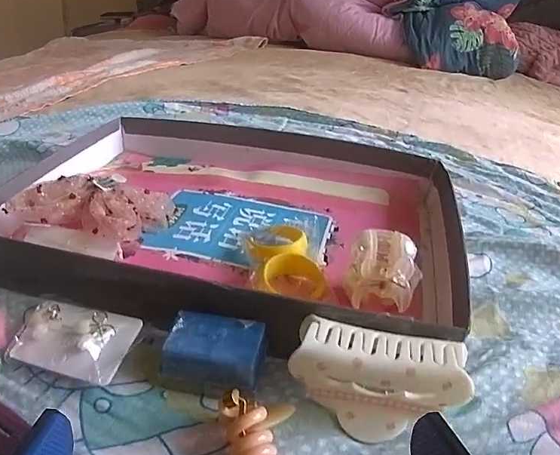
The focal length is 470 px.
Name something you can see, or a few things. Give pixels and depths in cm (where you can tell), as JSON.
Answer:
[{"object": "blue case", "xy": [213, 354], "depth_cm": 18.4}, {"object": "pale clear clip", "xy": [381, 265]}, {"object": "box", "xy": [169, 291], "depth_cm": 20.9}]

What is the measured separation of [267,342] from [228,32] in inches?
53.91

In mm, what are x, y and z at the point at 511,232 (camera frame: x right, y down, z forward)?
(191, -1, 349)

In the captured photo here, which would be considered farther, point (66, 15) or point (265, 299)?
point (66, 15)

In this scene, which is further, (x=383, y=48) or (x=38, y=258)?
(x=383, y=48)

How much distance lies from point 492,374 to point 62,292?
229 millimetres

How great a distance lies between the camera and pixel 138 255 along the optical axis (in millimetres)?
282

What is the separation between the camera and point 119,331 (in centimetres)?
20.1

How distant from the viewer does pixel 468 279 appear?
0.22 meters

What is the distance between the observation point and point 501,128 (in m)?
0.67

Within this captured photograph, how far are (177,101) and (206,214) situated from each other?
306 mm

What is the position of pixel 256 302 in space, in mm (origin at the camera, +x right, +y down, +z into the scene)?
(-10, 32, 200)

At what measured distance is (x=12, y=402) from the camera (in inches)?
6.92

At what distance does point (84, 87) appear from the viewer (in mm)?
724

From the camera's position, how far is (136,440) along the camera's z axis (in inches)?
6.56

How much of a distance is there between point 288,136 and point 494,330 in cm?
24.0

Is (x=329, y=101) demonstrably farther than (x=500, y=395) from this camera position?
Yes

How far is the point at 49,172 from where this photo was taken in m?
0.33
